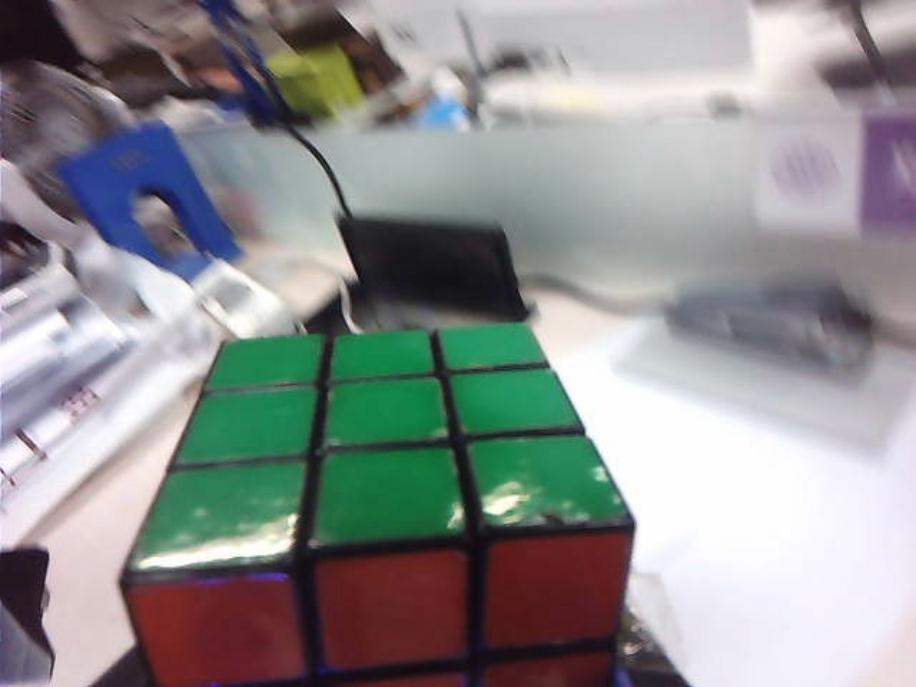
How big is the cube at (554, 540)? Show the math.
Physical size ~ 2.6 cm
Endpoints: (546, 436), (563, 642)
Size in the image = sqrt((563 - 546)**2 + (642 - 436)**2) = 207 px
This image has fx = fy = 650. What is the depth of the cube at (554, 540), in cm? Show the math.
Distance from the camera = focal length * physical size / size in the image = 650 * 2.6 / 207 = 8.2 cm
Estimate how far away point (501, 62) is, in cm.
68.1
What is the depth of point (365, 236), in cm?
66.1
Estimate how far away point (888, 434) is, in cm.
37.8
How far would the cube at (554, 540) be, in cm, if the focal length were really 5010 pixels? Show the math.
Distance from the camera = focal length * physical size / size in the image = 5010 * 2.6 / 207 = 62.9 cm
